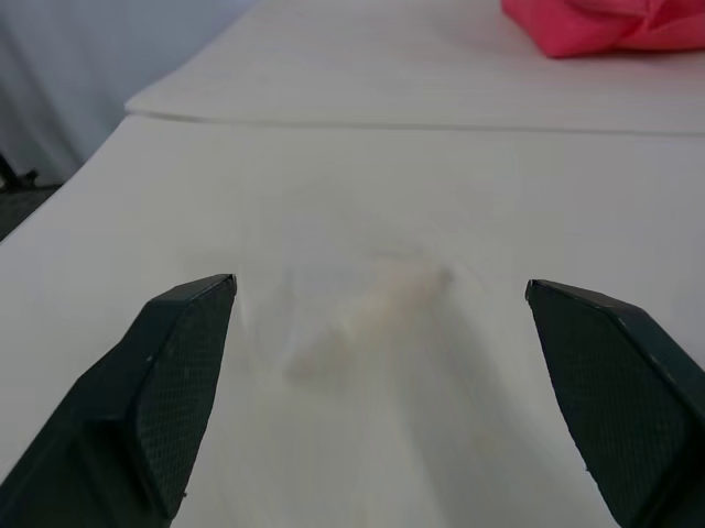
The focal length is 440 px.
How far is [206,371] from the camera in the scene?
0.082 meters

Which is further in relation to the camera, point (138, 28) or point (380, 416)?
point (138, 28)

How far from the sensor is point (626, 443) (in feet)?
0.220

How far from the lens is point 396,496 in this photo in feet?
0.400

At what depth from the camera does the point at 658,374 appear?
62mm

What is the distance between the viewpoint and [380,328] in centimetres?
16.7

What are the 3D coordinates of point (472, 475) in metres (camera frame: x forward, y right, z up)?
(0.124, 0.035, -0.060)

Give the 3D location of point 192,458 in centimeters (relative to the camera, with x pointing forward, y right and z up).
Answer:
(7.5, -2.8, -3.3)

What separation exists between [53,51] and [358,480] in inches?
41.70

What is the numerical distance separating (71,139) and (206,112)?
32.60 inches

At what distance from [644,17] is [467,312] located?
12.82 inches

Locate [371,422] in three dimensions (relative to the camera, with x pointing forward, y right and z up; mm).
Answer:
(139, 7, -50)

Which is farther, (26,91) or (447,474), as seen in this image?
(26,91)

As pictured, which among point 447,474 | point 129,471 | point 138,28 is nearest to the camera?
point 129,471

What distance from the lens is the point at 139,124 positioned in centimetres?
33.4

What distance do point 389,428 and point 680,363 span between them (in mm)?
91

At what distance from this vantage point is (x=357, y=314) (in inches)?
6.76

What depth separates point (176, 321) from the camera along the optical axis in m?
0.070

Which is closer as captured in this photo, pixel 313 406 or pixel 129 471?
pixel 129 471

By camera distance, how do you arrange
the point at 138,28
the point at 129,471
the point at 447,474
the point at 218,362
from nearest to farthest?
the point at 129,471, the point at 218,362, the point at 447,474, the point at 138,28

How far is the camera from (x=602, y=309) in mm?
75

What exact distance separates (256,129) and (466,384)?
0.805 ft

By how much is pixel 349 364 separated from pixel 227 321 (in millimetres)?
69
